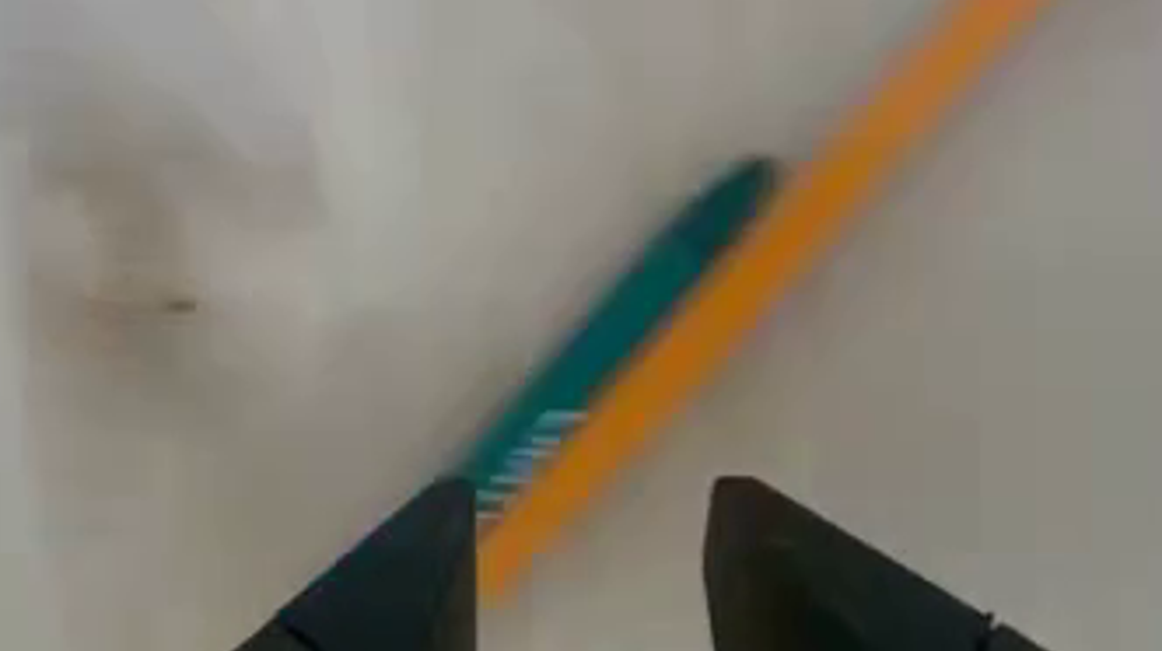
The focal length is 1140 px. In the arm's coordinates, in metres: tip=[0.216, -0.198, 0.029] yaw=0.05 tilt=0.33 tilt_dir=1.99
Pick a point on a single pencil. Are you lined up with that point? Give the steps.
Single pencil: pixel (862, 131)
Going straight down, the gripper lands at: (601, 490)
Gap right in the image ≈ 0.032 m
Gap up in the image ≈ 0.045 m
Image right, in the arm's axes = (cos(yaw), sin(yaw)) = (cos(0.05), sin(0.05)) = (0.999, 0.050)
Image up, in the arm's axes = (-sin(yaw), cos(yaw)) = (-0.050, 0.999)
Move = gap right × image right + gap up × image up = 0.032 × (0.999, 0.050) + 0.045 × (-0.050, 0.999) = (0.030, 0.047) m
Target = tip + move = (0.216, -0.198) + (0.030, 0.047) = (0.246, -0.151) m
Distance to move = √(0.030² + 0.047²) = 0.056 m
Lined up (within 0.02 m)? 0.056 ≥ 0.02, so no
